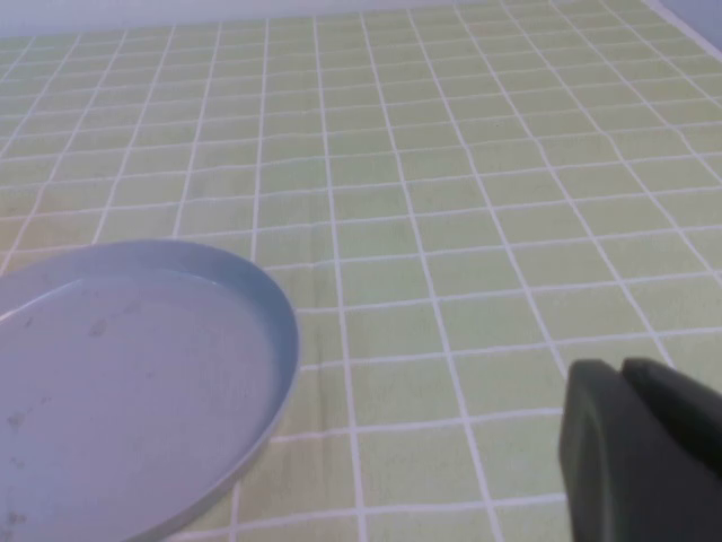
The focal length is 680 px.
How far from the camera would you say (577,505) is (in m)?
0.077

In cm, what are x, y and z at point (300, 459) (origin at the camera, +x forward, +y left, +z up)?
(29.3, 2.5, -7.4)

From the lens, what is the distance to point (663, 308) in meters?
0.353

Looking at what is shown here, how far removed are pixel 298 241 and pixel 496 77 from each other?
27.5 cm

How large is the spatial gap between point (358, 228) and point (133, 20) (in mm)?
454

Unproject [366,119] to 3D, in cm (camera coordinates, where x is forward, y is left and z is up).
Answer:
(54.1, -0.6, 13.2)

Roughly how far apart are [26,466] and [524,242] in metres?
0.282

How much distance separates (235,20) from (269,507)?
60.1cm

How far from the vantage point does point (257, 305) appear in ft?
1.189

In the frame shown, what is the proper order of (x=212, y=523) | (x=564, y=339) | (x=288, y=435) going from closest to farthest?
1. (x=212, y=523)
2. (x=288, y=435)
3. (x=564, y=339)

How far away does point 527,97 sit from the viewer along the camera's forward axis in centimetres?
55.3

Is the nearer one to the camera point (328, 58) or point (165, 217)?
point (165, 217)

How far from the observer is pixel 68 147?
0.533m

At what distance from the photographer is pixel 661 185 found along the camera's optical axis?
17.42 inches

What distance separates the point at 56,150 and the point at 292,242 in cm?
23.4

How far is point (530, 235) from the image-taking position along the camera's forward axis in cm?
40.9

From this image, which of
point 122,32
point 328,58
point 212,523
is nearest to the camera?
point 212,523

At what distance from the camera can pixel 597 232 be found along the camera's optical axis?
408 mm

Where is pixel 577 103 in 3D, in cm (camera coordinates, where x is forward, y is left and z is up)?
(54.1, -17.1, 14.3)

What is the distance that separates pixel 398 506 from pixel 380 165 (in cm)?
27.2

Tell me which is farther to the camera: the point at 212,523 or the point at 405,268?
the point at 405,268

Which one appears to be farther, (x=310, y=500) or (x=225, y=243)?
(x=225, y=243)

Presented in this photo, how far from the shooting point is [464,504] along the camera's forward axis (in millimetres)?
272
